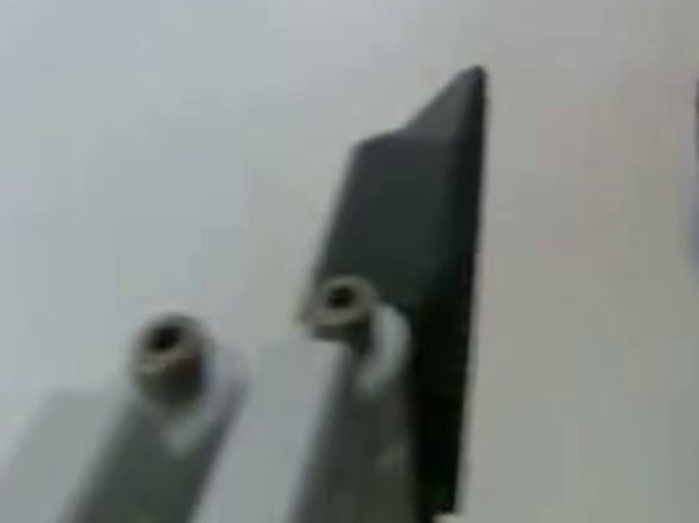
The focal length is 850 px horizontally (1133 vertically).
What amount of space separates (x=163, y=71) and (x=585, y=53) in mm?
218

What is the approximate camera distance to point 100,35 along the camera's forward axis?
42.4 centimetres

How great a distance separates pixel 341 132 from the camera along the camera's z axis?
17.58 inches

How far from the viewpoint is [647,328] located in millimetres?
495

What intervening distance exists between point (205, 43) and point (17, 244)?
0.114 m

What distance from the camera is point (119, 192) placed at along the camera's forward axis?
0.445m

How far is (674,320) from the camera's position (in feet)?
1.626

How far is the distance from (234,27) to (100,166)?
3.18 inches

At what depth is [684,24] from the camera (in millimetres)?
449

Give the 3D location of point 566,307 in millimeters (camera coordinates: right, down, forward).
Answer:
(127, 21, 486)

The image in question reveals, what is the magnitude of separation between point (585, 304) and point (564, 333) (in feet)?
0.058

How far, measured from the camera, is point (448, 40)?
17.30 inches

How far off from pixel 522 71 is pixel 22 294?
0.262 m

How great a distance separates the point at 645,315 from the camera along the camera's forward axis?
49.3 centimetres

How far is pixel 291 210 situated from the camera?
0.455 meters

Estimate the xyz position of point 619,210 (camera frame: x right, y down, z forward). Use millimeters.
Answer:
(156, -21, 474)

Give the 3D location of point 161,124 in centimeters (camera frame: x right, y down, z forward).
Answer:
(-8.9, -5.2, 43.8)

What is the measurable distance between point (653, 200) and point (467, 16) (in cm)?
14.0
